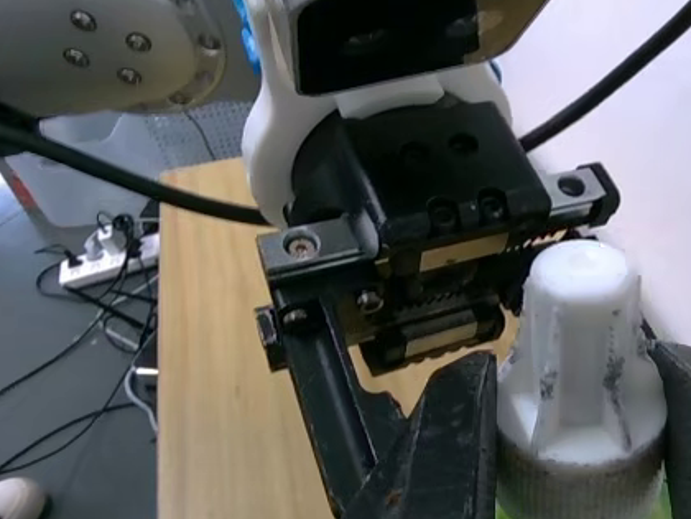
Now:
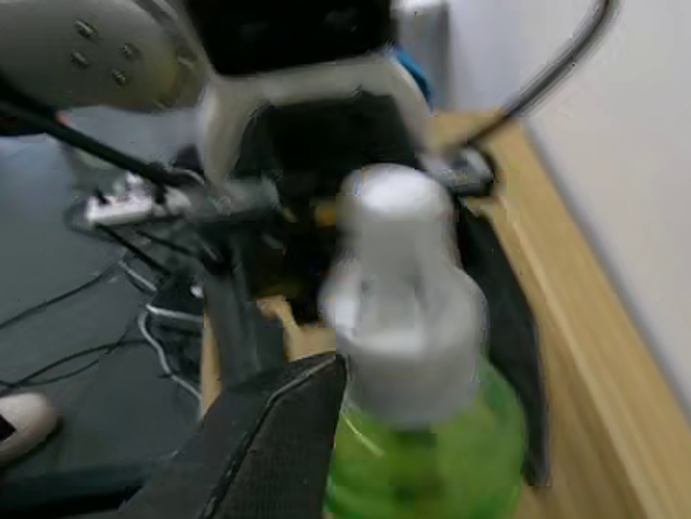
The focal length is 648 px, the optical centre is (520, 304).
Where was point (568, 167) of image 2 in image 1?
hidden
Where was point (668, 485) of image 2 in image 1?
out of view
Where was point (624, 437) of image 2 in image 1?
out of view
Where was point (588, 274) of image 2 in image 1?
hidden
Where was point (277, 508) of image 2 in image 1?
on the gripper
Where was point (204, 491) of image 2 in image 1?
on the gripper
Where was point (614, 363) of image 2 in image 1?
hidden
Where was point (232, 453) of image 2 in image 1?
on the gripper
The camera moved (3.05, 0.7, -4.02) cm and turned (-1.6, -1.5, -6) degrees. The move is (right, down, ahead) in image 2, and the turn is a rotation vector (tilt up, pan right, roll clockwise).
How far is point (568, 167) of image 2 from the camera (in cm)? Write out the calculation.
Same point in image 1: hidden, so can't triangulate
Depth by eye ≈ 58.2 cm
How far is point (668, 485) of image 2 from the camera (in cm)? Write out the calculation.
Same point in image 1: out of view, so can't triangulate
Depth by eye ≈ 34.8 cm
